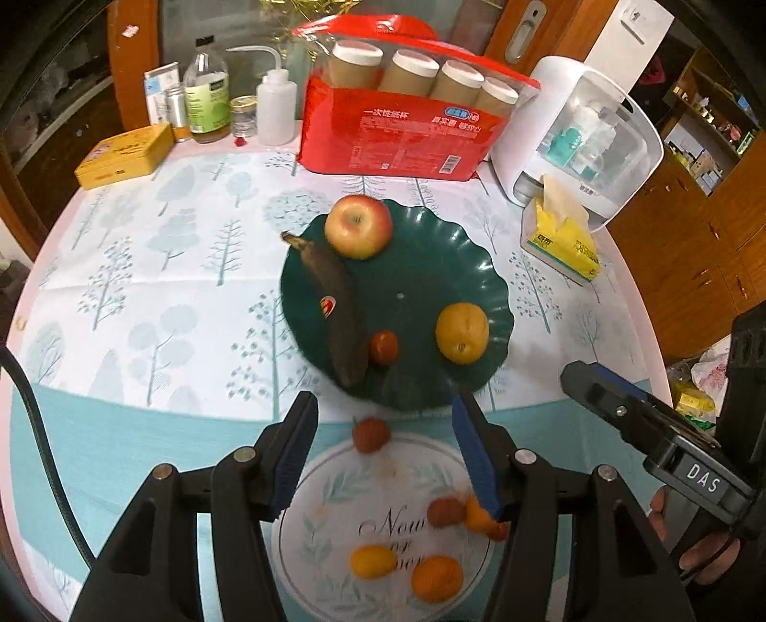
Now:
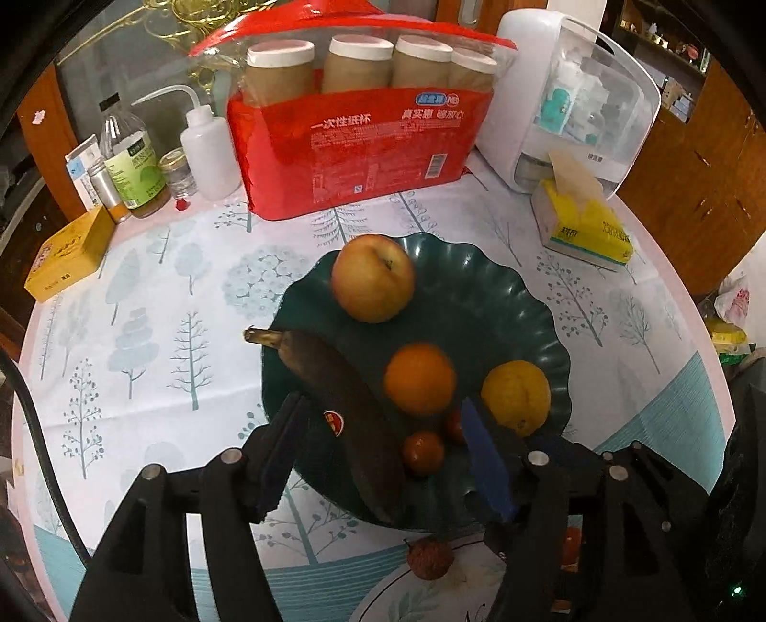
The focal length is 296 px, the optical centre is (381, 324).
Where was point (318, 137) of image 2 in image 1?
[366, 119]
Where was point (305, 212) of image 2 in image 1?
[340, 172]
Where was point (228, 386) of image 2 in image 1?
[251, 275]
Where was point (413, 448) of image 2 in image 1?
[378, 341]
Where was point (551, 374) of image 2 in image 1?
[494, 330]
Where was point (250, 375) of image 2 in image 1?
[272, 270]
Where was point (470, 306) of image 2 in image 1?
[445, 267]
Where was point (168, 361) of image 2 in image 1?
[206, 249]
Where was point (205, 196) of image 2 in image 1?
[261, 140]
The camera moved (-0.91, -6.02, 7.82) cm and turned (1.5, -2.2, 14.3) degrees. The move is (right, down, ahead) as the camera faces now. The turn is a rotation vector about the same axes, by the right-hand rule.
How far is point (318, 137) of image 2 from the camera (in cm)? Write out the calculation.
In image 1: (366, 119)
Lens distortion: too large to triangulate
Depth by eye ≈ 21.8 cm
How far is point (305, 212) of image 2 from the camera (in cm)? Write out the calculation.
In image 1: (340, 172)
Lens distortion: too large to triangulate
Depth by eye ≈ 30.3 cm
